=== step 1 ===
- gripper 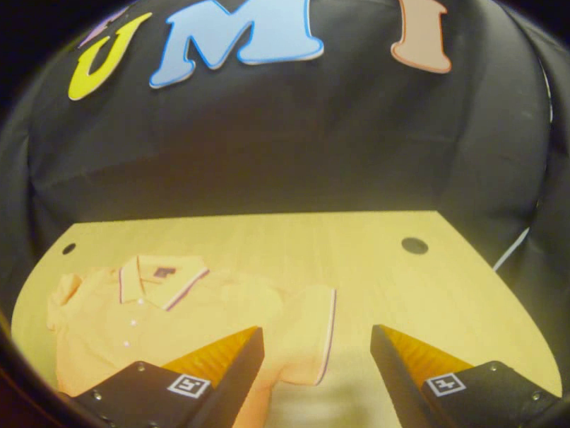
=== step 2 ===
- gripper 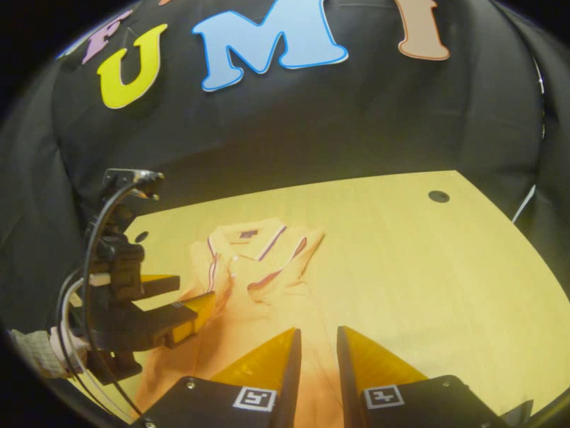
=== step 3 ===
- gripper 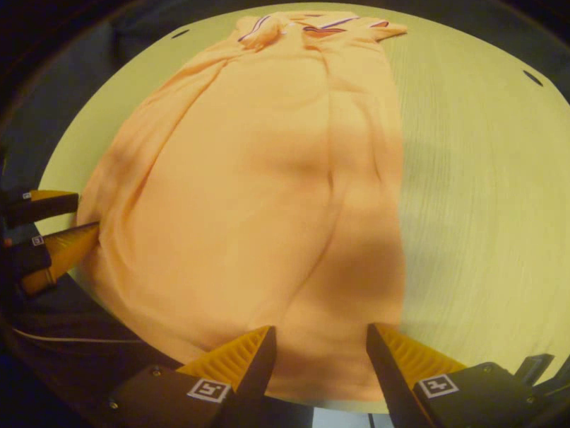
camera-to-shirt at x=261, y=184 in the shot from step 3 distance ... 15 cm.
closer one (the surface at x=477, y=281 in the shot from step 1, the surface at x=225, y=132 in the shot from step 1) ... The surface at x=477, y=281 in the shot from step 1.
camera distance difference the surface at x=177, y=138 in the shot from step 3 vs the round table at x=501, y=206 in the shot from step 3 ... 5 cm.
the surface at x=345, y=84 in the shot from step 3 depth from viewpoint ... 17 cm.
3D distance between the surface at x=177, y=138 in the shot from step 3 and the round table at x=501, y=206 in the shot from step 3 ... 27 cm.
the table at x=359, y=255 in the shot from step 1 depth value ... 39 cm.
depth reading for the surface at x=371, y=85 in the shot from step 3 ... 17 cm.
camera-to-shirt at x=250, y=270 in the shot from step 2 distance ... 41 cm.
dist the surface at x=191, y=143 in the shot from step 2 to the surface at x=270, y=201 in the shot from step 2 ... 30 cm.
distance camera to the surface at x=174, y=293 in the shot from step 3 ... 14 cm.
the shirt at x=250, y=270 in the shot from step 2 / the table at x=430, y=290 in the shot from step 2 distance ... 31 cm.
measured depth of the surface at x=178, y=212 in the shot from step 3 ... 16 cm.
